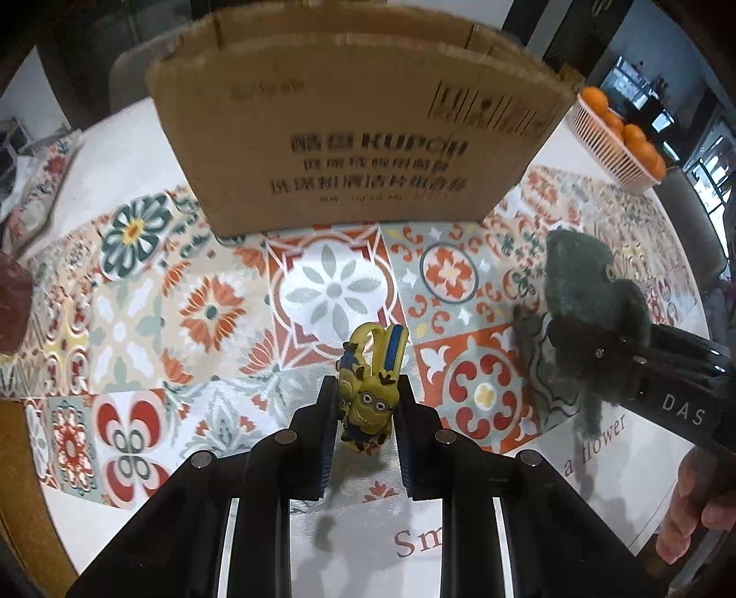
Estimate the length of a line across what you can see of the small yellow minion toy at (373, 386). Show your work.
Real span ≈ 2.2 cm
Opposite edges: (339, 381), (398, 390)
Apparent span = √((398 − 339)² + (390 − 381)²) = 60 px
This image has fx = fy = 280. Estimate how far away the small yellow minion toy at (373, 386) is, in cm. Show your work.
Depth = focal length × real span ÷ apparent span = 280 × 2.2 ÷ 60 = 10.3 cm
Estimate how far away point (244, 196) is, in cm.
16.0
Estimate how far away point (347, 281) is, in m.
0.205
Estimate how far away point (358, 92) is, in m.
0.102
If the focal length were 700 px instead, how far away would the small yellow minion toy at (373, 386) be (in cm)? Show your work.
Depth = focal length × real span ÷ apparent span = 700 × 2.2 ÷ 60 = 25.7 cm
